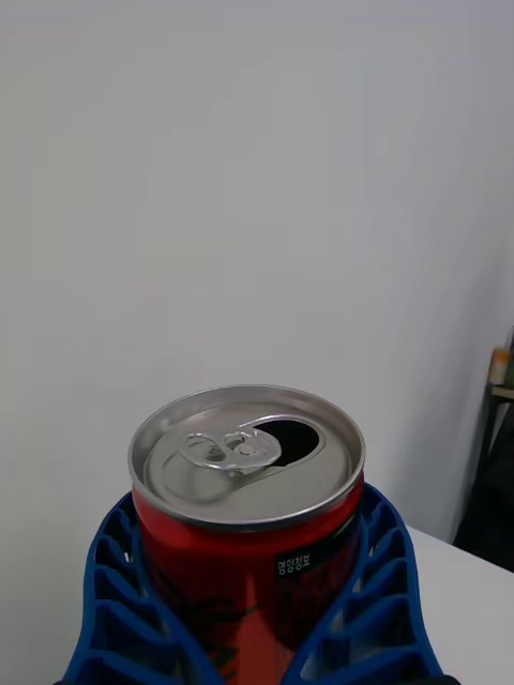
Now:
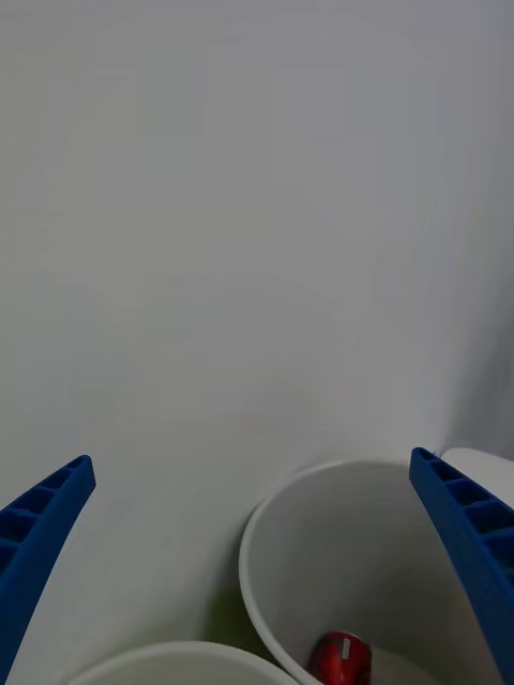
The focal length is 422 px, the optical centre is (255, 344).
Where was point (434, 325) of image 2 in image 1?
[365, 405]
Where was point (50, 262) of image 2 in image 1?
out of view
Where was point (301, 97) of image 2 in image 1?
[178, 170]
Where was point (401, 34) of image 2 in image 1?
[326, 95]
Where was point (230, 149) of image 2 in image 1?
[51, 245]
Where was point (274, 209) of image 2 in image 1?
[132, 313]
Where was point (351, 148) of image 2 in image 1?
[256, 226]
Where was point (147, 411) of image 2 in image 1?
out of view
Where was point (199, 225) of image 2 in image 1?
out of view
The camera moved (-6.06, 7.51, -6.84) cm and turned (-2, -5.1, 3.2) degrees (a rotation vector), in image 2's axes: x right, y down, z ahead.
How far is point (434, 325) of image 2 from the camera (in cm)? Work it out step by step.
Match in image 1: (365, 405)
Lens distortion: small
Corrected for the turn = (365, 405) rotated by (2, 5.1, -3.2) degrees = (409, 384)
Disparity in y = 384 - 325 = 59 px
Pixels from centre = 384 - 344 = 40 px
Depth = (focal length * move down - pixels from centre * move ahead) / disparity = (422 * 7.51 - 40 * (-6.84)) / 59 = (3169.22 - (-273.6)) / 59 = 3442.82 / 59 = 58.4 cm
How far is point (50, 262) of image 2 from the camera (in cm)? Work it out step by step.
Match in image 1: out of view, so can't triangulate
Estimated depth ≈ 19.2 cm
